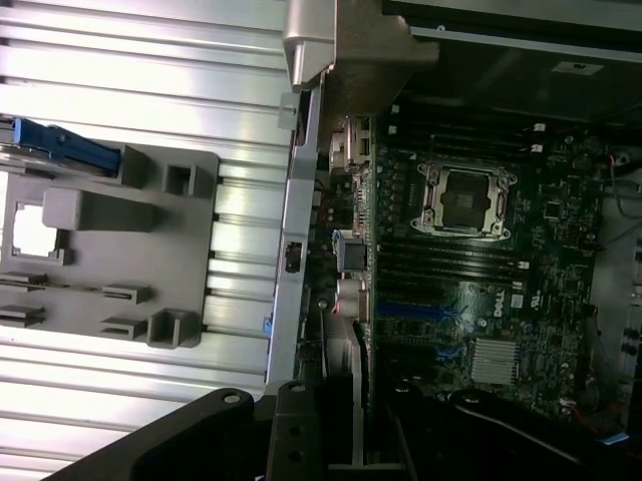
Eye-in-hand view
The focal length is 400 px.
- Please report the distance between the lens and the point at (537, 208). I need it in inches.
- 15.7 inches
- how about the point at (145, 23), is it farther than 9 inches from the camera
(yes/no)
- yes
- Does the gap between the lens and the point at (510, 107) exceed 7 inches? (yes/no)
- yes
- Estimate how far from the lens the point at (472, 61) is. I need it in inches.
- 11.3 inches
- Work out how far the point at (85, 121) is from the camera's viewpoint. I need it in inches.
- 16.5 inches
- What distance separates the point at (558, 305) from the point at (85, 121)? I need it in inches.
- 20.9 inches
